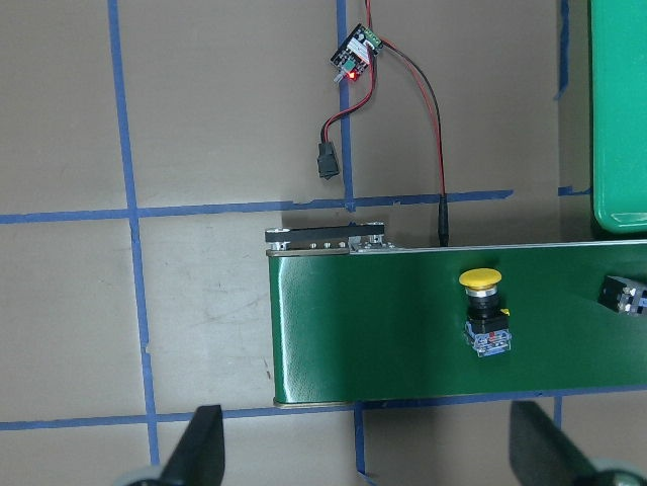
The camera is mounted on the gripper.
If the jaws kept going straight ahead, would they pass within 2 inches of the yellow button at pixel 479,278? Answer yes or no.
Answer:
No
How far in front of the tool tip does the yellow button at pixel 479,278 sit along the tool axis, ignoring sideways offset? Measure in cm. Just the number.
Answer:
29.3
